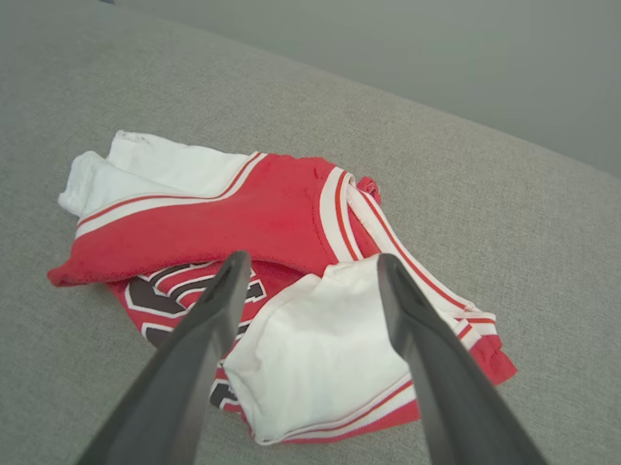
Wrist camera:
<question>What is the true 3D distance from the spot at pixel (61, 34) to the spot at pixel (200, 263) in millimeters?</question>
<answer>375 mm</answer>
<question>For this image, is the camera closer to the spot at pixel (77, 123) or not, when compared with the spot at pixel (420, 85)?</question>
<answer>yes</answer>
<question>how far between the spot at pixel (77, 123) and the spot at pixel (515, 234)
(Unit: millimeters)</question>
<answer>414 mm</answer>
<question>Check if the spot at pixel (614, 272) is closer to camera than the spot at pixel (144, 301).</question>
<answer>no</answer>
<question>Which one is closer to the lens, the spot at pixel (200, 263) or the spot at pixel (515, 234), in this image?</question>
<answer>the spot at pixel (200, 263)</answer>
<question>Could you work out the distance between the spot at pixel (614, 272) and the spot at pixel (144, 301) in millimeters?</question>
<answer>382 mm</answer>
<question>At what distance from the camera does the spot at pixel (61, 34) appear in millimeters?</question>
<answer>351 mm</answer>
